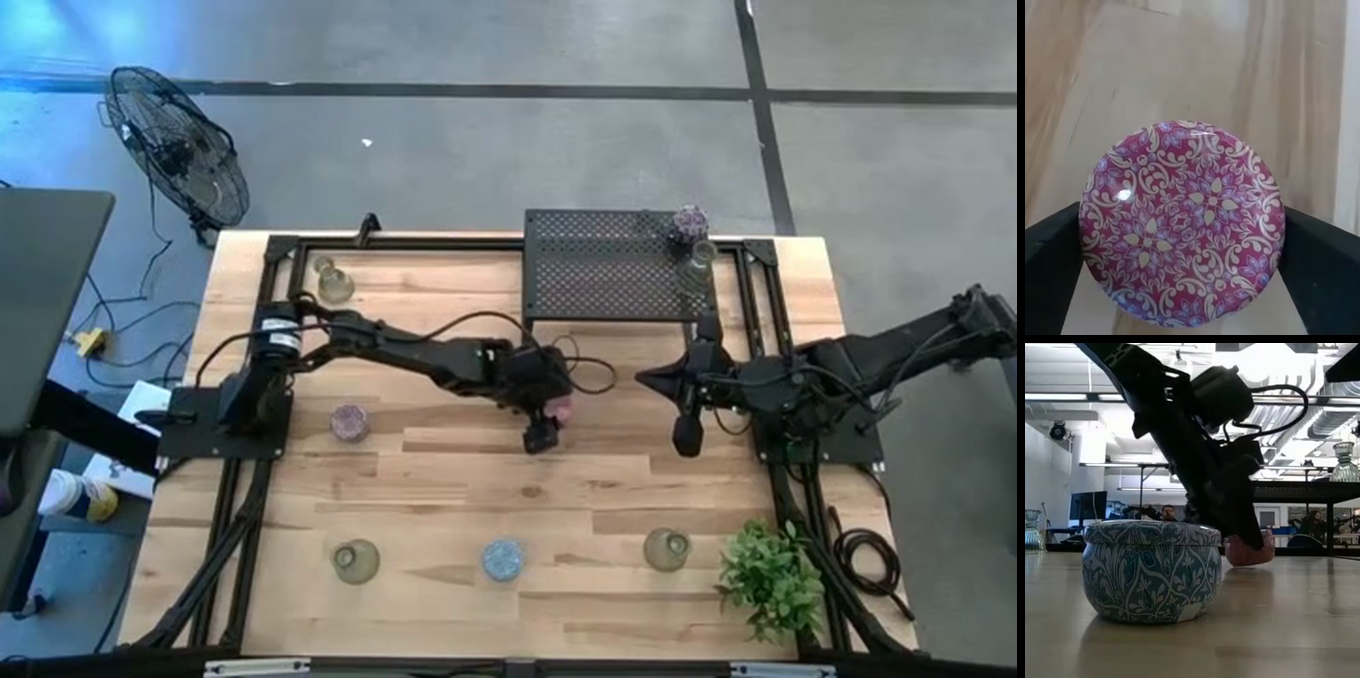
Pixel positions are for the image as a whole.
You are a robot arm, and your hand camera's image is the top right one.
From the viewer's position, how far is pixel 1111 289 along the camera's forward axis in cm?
8.5

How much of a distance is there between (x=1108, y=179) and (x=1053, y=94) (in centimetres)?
6.3

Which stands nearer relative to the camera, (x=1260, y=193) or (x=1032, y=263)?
(x=1032, y=263)

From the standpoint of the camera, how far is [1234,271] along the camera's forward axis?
0.087 meters

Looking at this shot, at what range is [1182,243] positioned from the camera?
87 mm

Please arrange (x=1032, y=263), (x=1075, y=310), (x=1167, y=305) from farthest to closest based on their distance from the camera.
(x=1075, y=310) → (x=1167, y=305) → (x=1032, y=263)

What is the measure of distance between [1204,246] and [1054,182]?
69 millimetres

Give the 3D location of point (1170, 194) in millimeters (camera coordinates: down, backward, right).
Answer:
(8, -87, -7)

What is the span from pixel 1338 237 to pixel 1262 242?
0.019 metres

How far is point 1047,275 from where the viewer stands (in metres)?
0.070

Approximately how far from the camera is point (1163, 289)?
85mm

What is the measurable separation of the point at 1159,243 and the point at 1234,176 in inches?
1.14

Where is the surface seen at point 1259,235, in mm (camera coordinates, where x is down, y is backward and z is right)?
(19, -88, 19)

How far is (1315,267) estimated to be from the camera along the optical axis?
8.4 cm

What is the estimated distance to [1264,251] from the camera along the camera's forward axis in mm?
88

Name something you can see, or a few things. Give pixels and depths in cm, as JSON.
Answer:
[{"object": "pink patterned round candle holder", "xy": [1183, 219], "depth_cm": 8.7}]

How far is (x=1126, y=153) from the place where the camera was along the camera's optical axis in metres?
0.087

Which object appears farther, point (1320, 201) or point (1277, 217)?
point (1320, 201)
